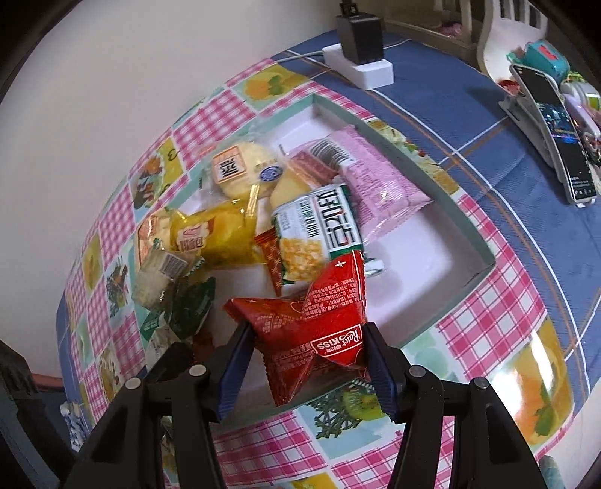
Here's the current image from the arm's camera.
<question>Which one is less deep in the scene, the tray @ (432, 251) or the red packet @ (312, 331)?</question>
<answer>The red packet</answer>
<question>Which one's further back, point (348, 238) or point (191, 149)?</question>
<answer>Point (191, 149)</answer>
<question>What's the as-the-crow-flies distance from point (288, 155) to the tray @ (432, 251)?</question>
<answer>13.7cm</answer>
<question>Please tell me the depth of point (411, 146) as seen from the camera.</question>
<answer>17.8cm</answer>
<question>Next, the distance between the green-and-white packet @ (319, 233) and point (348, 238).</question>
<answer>1.7cm</answer>
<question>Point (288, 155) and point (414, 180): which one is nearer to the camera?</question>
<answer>Point (414, 180)</answer>
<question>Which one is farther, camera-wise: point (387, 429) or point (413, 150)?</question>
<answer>Point (413, 150)</answer>
